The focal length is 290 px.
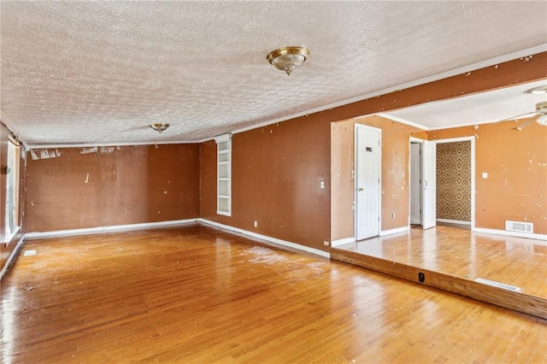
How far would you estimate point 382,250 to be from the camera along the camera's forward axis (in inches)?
171

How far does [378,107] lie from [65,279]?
178 inches

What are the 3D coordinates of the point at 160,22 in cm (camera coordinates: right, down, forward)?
(-69, -97, 178)

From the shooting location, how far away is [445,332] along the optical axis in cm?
236

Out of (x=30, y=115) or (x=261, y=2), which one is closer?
(x=261, y=2)

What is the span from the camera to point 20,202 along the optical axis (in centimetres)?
563

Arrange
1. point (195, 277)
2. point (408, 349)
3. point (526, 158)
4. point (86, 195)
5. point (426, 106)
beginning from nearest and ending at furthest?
point (408, 349) → point (195, 277) → point (426, 106) → point (526, 158) → point (86, 195)

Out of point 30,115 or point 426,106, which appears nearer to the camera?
point 30,115

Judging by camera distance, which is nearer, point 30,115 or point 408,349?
point 408,349

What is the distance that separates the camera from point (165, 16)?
1.71m

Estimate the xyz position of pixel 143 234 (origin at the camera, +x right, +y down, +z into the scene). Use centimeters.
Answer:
(-298, 120, 667)

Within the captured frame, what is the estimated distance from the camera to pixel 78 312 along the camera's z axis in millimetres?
2773

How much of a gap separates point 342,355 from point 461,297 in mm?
1777

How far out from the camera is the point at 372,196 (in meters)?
5.38

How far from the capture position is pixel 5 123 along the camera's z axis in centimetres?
401

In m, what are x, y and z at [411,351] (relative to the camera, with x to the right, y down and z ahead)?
(0.99, 1.22, 2.10)

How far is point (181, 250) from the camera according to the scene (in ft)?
16.8

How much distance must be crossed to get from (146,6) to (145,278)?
10.4 ft

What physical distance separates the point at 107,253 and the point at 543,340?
18.4ft

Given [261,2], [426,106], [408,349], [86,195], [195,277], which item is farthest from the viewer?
[86,195]

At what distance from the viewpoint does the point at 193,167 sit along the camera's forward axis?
845cm

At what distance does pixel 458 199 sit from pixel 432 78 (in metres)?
5.44

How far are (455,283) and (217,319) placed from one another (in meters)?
2.54
